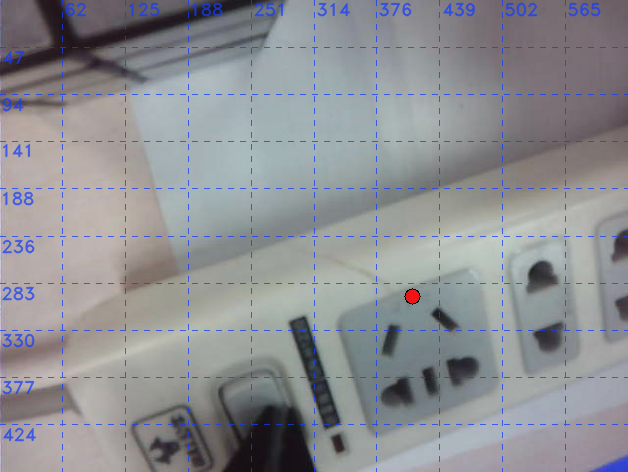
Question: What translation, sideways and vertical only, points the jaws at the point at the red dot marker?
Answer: 2.9 centimetres to the right and 1.9 centimetres up, then it's aligned.

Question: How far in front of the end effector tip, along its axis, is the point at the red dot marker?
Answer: The point at the red dot marker is 1.7 centimetres ahead.

